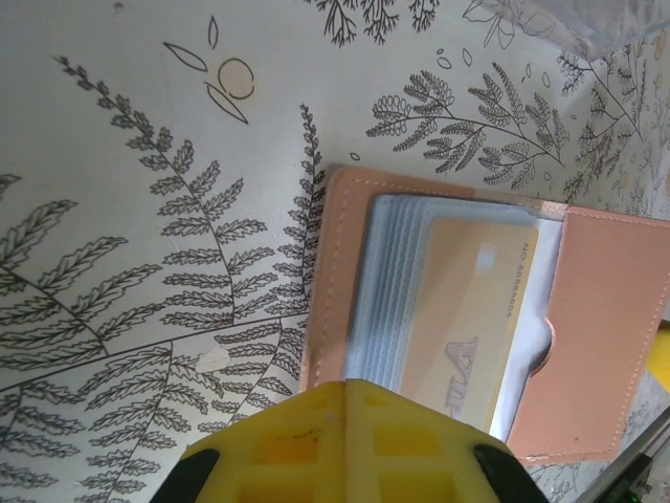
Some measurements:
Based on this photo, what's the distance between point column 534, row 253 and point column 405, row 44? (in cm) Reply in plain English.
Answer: The estimated distance from point column 405, row 44 to point column 534, row 253 is 7.7 cm.
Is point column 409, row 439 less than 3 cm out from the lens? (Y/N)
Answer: N
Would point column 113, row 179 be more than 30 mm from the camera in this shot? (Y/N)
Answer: Y
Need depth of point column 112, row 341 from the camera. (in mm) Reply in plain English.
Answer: In this image, the depth of point column 112, row 341 is roughly 75 mm.
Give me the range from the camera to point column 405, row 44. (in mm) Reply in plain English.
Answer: Point column 405, row 44 is at a depth of 101 mm.
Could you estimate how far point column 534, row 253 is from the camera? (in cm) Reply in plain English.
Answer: From the lens, point column 534, row 253 is about 13.3 cm away.
